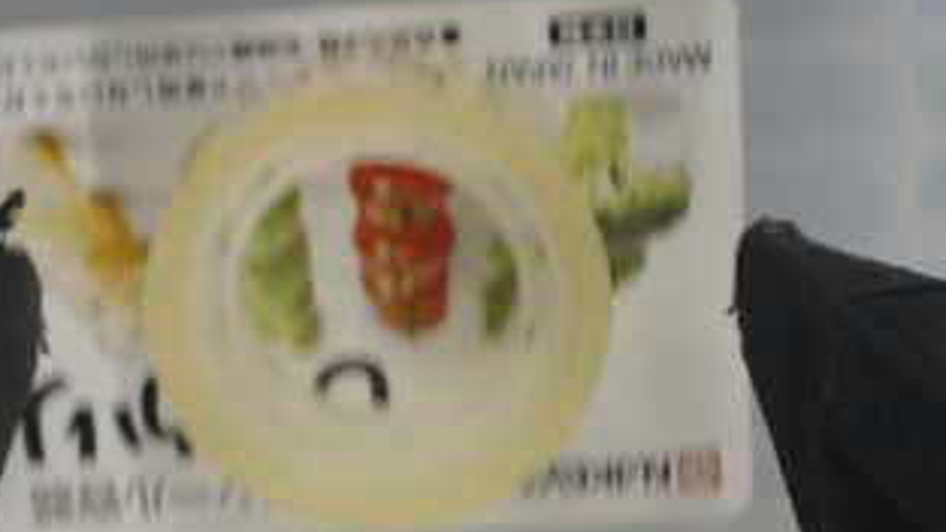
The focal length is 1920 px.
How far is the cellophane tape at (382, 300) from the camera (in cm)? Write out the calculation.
Actual size: about 4.4 cm
Opposite edges: (146, 302), (609, 302)
Size in pixels = 609 - 146 = 463 px
Depth = focal length * actual size / size in pixels = 1920 * 4.4 / 463 = 18.2 cm
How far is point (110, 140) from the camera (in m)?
0.182
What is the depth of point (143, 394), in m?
0.188
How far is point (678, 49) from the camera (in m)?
0.180
